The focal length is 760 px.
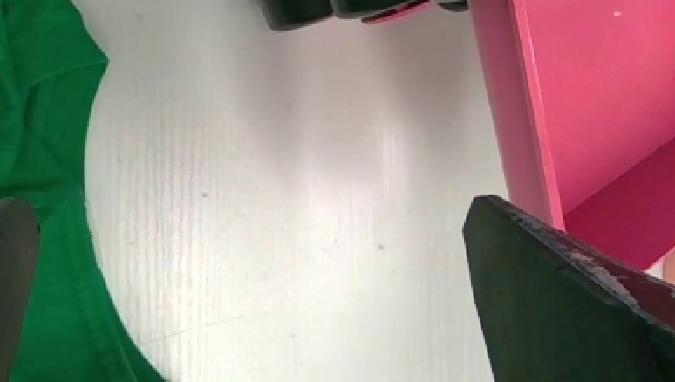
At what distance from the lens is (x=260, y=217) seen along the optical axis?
36.3cm

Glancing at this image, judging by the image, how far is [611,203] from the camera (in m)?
0.298

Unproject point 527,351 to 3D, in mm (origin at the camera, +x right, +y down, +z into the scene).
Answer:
(29, 24, 122)

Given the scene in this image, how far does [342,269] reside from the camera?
38.9 cm

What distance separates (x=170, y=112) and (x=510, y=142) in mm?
155

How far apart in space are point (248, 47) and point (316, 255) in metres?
0.108

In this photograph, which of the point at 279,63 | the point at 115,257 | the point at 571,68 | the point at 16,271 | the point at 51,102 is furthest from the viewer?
the point at 279,63

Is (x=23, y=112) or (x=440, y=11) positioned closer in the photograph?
(x=23, y=112)

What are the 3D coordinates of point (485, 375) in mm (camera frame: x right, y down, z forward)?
(81, 102, 443)

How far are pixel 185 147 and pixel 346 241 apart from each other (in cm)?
9.8

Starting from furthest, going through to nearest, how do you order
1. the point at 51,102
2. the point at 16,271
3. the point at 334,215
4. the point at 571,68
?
1. the point at 334,215
2. the point at 51,102
3. the point at 571,68
4. the point at 16,271

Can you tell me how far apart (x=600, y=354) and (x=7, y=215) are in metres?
0.096

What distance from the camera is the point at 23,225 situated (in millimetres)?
136

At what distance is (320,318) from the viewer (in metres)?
0.385

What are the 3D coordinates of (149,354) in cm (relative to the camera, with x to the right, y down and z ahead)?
(-8.6, 7.4, 34.2)

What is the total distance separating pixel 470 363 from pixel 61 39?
280mm

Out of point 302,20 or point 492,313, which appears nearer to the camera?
point 492,313

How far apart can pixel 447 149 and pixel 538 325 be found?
300mm

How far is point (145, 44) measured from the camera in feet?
1.065

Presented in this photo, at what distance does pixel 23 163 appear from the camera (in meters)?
0.296

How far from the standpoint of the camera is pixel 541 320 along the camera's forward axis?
4.58 inches

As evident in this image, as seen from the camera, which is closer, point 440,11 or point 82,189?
point 82,189

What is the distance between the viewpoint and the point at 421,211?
1.341 feet
